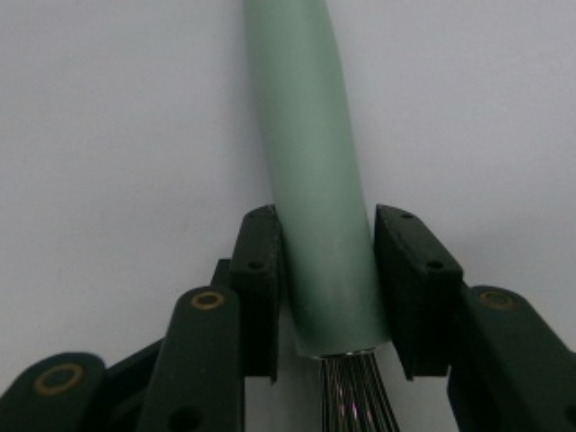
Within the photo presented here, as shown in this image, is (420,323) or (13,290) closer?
(420,323)

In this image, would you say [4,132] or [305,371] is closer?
[305,371]

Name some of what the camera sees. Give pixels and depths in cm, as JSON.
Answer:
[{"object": "green handle", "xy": [314, 170], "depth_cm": 8.5}]

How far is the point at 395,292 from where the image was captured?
80 millimetres

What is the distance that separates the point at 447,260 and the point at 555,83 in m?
0.088

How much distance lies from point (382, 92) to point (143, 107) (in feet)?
0.242

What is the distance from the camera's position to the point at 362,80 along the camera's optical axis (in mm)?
121

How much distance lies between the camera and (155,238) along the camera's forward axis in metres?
0.113

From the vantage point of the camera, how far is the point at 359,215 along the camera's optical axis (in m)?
0.086

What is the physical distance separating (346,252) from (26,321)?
0.093m

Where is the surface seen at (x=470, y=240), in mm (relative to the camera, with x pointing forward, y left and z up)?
(113, -53, -7)

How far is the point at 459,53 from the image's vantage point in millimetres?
123

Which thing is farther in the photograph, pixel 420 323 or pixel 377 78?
pixel 377 78

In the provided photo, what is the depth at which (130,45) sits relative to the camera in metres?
0.123

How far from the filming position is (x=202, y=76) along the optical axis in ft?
0.398

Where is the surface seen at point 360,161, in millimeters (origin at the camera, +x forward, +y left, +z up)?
(117, -22, 16)

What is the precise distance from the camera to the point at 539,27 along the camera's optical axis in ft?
0.408

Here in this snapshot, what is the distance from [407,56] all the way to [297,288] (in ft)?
0.275
